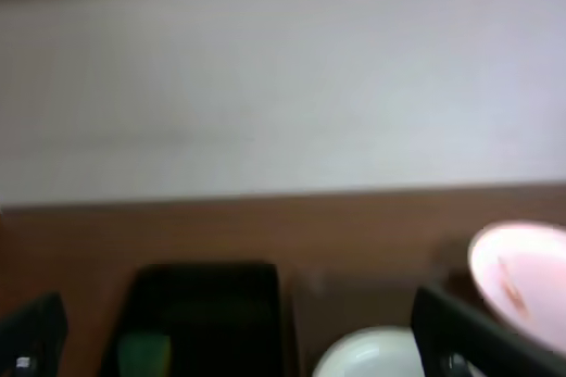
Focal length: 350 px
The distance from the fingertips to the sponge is 32.0cm.
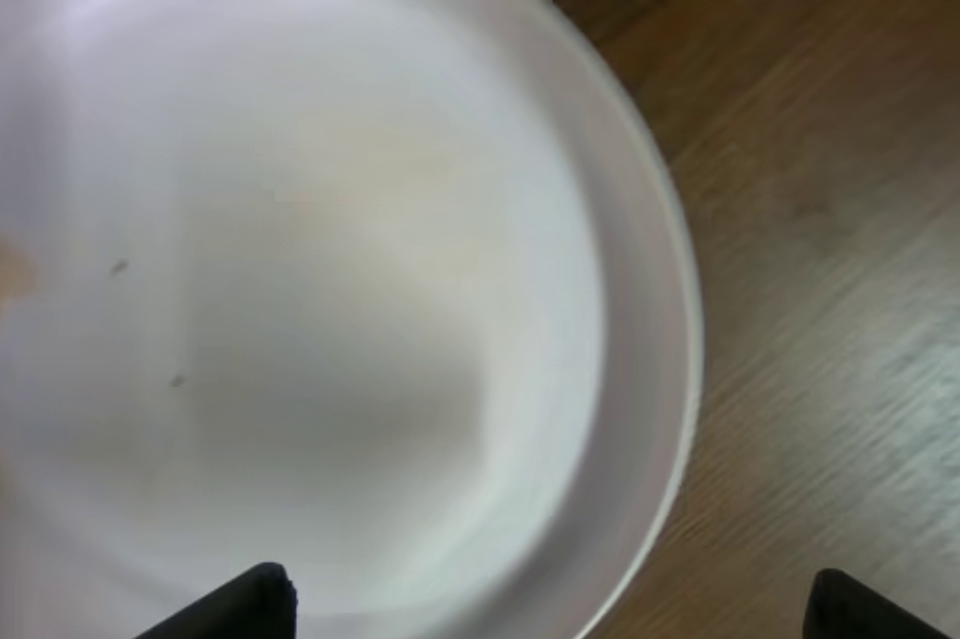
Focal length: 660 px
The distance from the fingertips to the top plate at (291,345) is 10.4cm.
